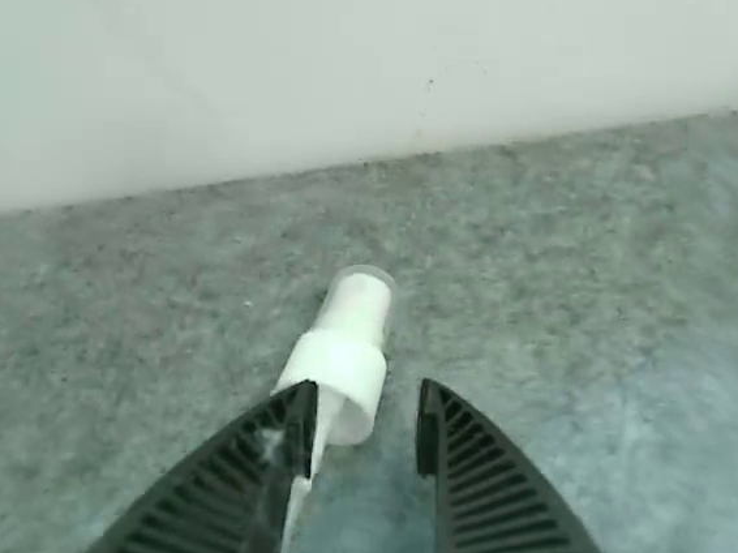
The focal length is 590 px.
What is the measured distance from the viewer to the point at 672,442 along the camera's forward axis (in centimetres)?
13.0

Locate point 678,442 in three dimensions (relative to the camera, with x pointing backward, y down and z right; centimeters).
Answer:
(-13.0, 3.7, 6.8)

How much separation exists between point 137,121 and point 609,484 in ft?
0.601

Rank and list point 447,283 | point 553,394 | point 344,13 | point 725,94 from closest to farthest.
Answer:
point 553,394 → point 447,283 → point 344,13 → point 725,94

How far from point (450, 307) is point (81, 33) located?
0.141m

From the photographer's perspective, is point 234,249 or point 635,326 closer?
point 635,326

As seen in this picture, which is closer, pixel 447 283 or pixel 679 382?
pixel 679 382

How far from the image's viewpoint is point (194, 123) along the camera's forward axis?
8.23 inches

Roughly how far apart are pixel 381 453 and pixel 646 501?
2.23 inches

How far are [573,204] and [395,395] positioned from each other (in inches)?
3.48

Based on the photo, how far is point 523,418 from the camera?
0.138 m

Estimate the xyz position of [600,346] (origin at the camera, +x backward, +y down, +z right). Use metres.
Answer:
(-0.149, 0.018, 0.059)

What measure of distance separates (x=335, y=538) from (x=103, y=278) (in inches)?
4.43

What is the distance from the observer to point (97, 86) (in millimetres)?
196

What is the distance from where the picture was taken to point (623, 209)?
18.2 cm

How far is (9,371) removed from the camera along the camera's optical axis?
16.4 centimetres

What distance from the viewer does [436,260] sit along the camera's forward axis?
17.6 cm

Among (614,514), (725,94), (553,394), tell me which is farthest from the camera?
(725,94)

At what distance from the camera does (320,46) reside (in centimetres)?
19.6

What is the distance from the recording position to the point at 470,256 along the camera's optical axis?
176mm

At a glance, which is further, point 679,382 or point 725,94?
point 725,94

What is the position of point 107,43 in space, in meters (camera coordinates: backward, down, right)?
(-0.187, -0.073, -0.082)

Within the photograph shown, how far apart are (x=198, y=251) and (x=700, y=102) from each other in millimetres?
193
